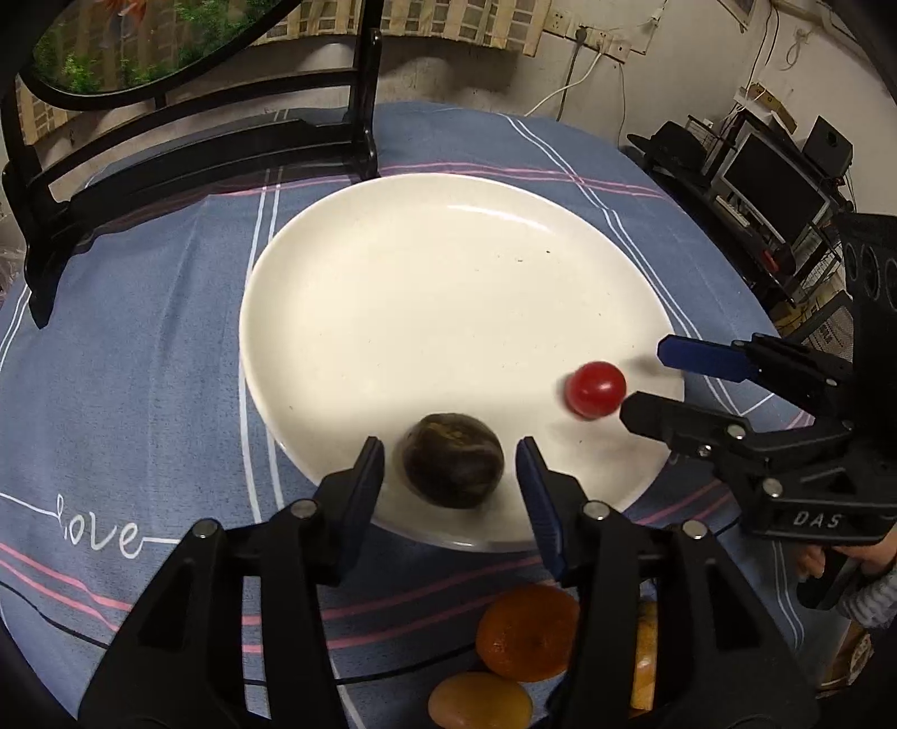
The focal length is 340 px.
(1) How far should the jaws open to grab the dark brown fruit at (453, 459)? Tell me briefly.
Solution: The dark brown fruit at (453, 459) is roughly 4.1 centimetres across.
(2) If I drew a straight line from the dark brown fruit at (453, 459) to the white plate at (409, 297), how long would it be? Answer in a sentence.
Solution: The Euclidean distance from the dark brown fruit at (453, 459) to the white plate at (409, 297) measures 11.0 centimetres.
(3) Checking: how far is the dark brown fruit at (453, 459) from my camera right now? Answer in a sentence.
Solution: The distance between the lens and the dark brown fruit at (453, 459) is 12.8 centimetres.
